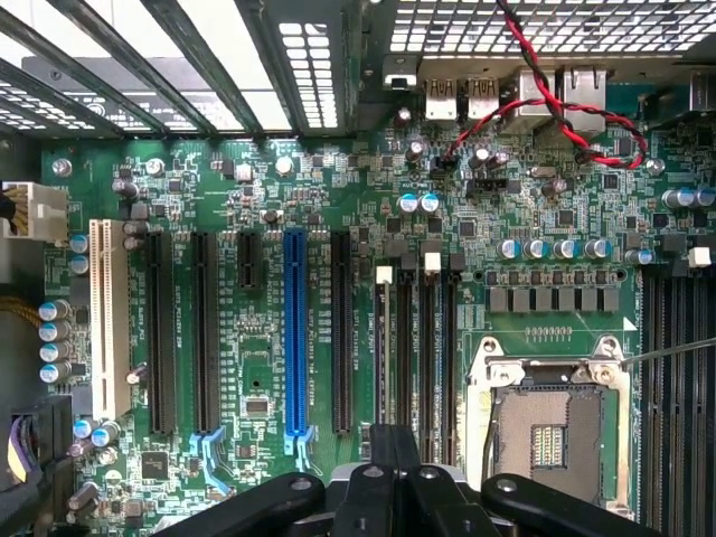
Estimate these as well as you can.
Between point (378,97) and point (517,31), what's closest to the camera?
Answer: point (517,31)
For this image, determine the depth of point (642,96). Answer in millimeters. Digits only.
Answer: 195
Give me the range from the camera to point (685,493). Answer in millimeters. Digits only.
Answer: 205
